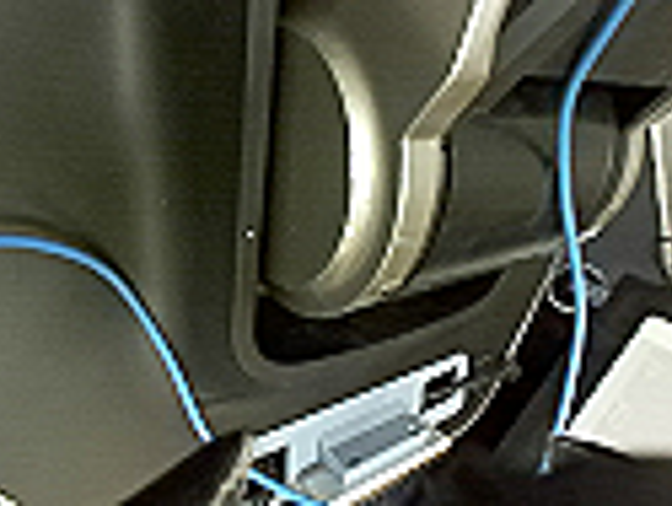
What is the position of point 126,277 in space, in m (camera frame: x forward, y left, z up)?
(0.195, 0.087, -0.010)

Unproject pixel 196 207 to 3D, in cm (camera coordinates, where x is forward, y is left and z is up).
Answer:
(19.3, 5.7, 1.8)

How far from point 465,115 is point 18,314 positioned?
6.68 inches

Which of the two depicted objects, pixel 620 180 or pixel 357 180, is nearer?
pixel 357 180

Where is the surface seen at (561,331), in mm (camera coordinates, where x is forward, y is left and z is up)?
(1281, -583, -203)

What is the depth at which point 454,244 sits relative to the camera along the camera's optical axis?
0.177 metres

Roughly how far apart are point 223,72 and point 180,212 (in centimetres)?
5.9

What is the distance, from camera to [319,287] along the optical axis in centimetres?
18.0

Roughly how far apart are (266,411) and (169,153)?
0.489ft

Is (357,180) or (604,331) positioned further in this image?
(604,331)

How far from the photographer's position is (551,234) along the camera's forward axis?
22.4 cm

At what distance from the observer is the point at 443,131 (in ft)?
0.487

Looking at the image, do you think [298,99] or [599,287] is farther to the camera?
[599,287]

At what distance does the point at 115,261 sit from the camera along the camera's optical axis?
7.52 inches

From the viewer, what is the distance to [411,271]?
17.3 centimetres

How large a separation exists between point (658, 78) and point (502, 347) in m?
0.267

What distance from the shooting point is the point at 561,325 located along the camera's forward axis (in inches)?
50.87

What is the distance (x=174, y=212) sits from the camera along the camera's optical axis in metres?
0.195

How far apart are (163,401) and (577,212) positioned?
211mm

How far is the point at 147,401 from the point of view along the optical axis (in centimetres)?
21.6

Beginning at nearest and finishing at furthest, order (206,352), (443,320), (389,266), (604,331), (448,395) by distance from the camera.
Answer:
(389,266)
(206,352)
(443,320)
(448,395)
(604,331)

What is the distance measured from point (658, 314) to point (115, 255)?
1180 millimetres

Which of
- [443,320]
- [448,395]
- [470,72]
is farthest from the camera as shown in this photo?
[448,395]
